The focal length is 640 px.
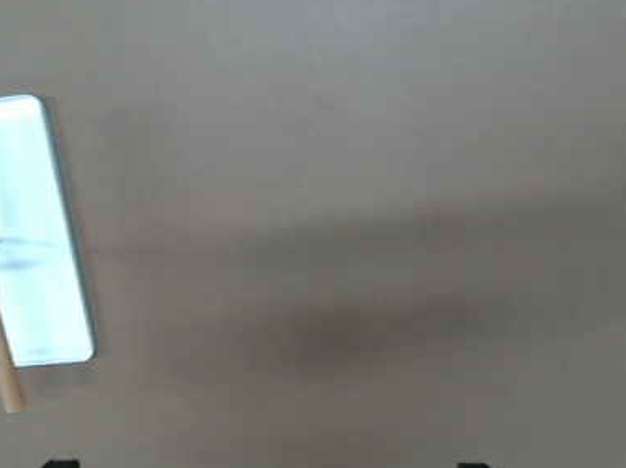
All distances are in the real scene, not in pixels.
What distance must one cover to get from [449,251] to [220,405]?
24.9cm

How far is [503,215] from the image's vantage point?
0.517m

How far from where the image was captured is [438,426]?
566 millimetres

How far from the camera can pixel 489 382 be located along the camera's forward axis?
55.1 centimetres

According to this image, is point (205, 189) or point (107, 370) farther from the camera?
point (107, 370)

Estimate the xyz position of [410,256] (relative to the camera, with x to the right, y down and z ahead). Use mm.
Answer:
(82, 19, 532)

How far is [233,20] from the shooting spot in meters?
0.501

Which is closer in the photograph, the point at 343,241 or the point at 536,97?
the point at 536,97

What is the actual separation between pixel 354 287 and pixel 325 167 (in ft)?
0.345

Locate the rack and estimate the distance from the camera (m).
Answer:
(23, 236), 0.559 m

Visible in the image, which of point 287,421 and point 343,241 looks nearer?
point 343,241

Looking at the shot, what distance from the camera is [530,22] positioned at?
1.577ft

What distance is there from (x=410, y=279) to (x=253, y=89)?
0.669 ft

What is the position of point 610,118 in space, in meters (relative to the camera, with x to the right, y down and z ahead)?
(0.232, -0.090, 0.492)

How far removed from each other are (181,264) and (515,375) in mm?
305

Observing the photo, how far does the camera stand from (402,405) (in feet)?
1.850

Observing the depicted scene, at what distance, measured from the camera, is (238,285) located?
21.72 inches

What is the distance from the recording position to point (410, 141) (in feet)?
1.674
